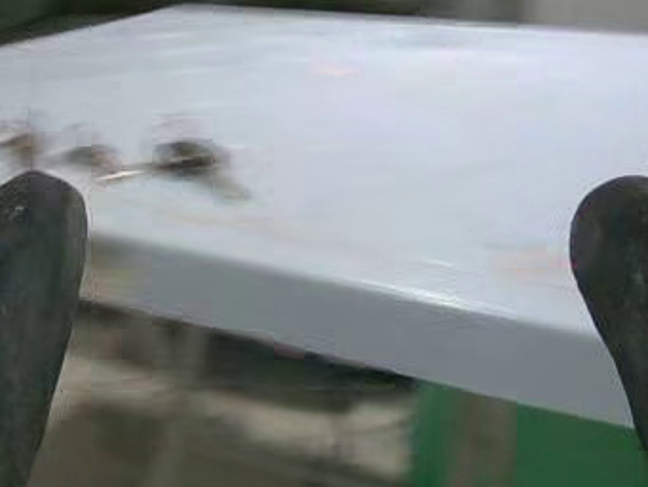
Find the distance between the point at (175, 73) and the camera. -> Approximately 717 millimeters.
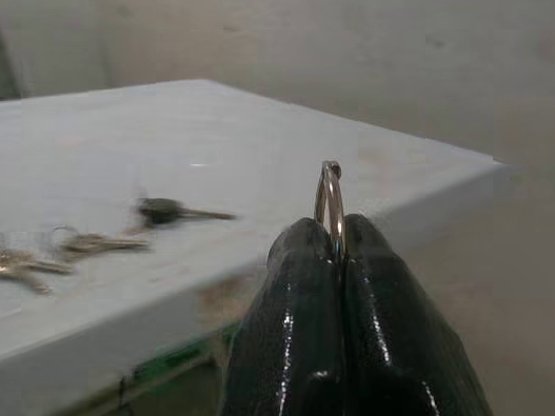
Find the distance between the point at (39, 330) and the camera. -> Approximately 215 millimeters.
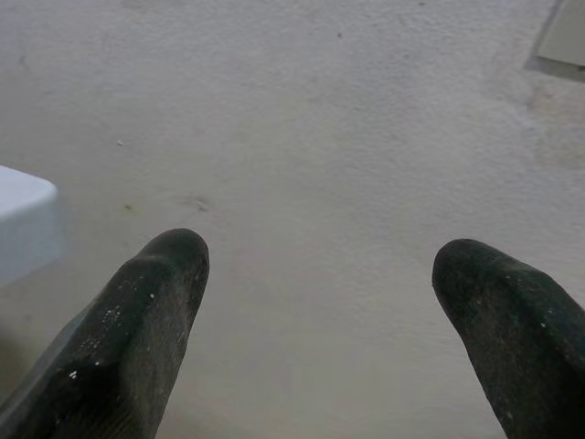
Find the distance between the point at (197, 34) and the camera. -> Approximately 253 millimeters.
